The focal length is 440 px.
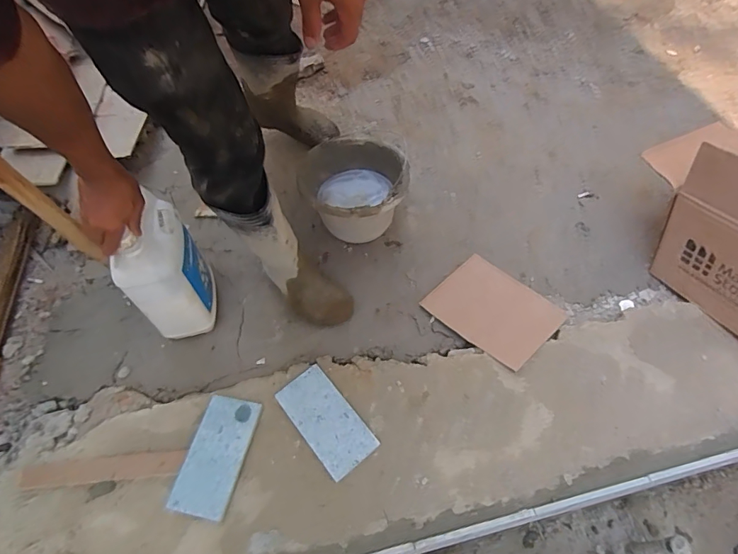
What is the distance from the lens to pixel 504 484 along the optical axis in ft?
2.44

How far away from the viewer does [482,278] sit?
3.703 feet

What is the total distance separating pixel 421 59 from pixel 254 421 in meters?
1.25

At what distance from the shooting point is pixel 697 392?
807mm

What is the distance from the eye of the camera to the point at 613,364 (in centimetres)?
84.3

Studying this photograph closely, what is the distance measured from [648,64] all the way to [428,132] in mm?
759

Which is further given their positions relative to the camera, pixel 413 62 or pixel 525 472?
pixel 413 62

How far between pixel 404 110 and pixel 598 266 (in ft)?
2.36

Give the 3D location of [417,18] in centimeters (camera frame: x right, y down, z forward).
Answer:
(17.9, -95.4, 163.6)

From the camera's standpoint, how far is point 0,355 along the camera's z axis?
3.129 ft

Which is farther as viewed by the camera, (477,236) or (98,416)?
(477,236)

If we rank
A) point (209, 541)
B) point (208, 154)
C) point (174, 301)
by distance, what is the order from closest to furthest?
point (208, 154), point (209, 541), point (174, 301)

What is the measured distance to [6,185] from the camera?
2.309 feet

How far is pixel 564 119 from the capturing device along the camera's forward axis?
4.157ft

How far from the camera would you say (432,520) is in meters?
0.72

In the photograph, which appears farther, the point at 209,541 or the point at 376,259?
the point at 376,259

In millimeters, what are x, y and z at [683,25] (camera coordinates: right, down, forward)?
(1036, -828, 1461)

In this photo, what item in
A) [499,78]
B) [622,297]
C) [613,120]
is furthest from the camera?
[499,78]

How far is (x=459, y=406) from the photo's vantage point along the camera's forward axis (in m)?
0.82

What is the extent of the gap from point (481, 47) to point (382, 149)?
2.432 ft

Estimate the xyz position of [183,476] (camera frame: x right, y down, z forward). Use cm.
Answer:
(-32.3, 34.6, 77.1)

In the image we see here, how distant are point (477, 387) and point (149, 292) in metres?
0.63

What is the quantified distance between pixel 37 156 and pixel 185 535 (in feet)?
3.25
